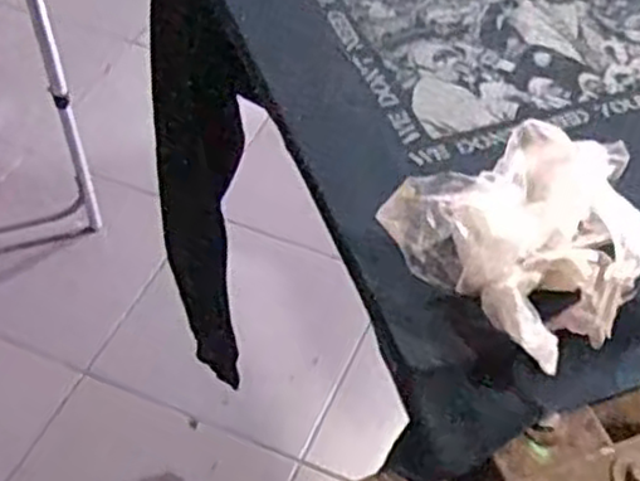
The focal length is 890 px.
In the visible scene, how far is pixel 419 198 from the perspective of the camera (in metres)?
0.435

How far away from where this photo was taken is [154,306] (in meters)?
1.472

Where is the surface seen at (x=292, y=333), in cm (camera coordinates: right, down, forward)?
(-4.5, 15.0, 143.9)

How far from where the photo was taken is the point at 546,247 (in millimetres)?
432

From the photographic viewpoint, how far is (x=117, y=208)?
5.216 ft

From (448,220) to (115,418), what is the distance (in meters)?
1.073

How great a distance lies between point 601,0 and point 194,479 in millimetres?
1016

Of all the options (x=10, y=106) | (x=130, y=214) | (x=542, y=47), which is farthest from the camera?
(x=10, y=106)

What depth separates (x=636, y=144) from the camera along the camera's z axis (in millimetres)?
532

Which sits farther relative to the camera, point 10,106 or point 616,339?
point 10,106

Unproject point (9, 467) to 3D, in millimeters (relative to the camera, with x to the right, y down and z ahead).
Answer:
(-473, 346, 1361)

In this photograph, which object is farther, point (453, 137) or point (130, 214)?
point (130, 214)

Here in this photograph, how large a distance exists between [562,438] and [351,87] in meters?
0.252

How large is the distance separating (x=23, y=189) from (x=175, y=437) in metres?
0.575

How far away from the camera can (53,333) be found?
1486 millimetres

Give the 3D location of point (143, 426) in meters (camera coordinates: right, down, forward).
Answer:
(-0.273, 0.288, 1.383)

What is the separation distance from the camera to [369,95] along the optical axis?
0.555 m

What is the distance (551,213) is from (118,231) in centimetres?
121.9

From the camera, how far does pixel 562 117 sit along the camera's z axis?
0.543m

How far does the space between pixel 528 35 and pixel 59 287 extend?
1.132 metres

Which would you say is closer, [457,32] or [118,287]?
[457,32]

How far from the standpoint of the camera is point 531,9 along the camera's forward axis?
0.611 meters

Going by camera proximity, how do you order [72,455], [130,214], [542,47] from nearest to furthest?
[542,47] → [72,455] → [130,214]
